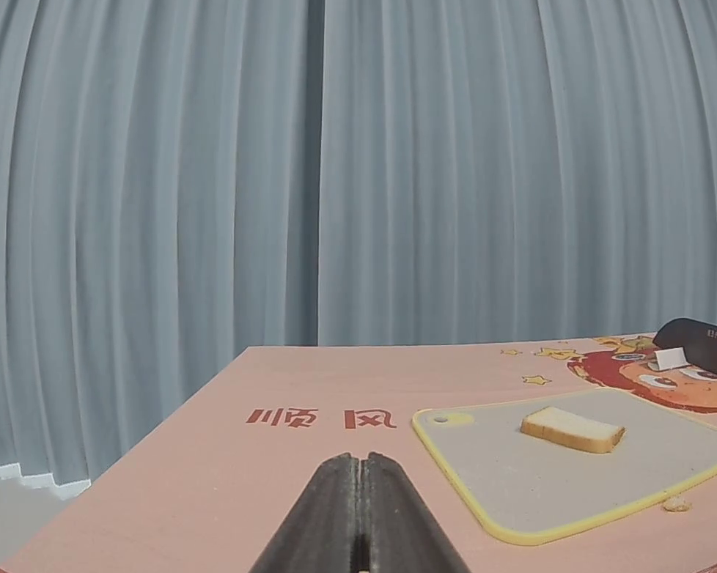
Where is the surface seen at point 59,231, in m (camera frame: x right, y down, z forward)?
(-1.084, -0.191, 1.150)

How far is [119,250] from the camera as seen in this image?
114.9 cm

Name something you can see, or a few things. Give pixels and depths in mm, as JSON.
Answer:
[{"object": "grey cutting board", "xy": [599, 461], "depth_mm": 250}]

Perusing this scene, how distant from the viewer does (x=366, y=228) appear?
3.872ft

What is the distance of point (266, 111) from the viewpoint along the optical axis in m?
1.132

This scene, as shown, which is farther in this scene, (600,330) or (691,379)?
(600,330)

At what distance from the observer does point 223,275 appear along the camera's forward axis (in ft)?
3.798

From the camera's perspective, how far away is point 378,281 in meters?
1.184

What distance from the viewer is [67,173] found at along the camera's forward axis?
1143 mm

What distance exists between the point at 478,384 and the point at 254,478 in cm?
31.2

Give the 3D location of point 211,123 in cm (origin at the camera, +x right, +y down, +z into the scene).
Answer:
(-48.0, -53.2, 113.7)

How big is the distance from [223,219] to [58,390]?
0.931m

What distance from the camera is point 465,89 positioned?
1.162 meters

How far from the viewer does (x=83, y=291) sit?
3.823 ft

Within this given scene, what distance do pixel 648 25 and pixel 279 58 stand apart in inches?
60.07

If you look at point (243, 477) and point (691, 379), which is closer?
point (243, 477)

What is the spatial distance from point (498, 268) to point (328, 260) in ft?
1.789

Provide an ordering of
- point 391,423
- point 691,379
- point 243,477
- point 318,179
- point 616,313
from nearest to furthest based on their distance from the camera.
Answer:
point 243,477, point 391,423, point 691,379, point 318,179, point 616,313
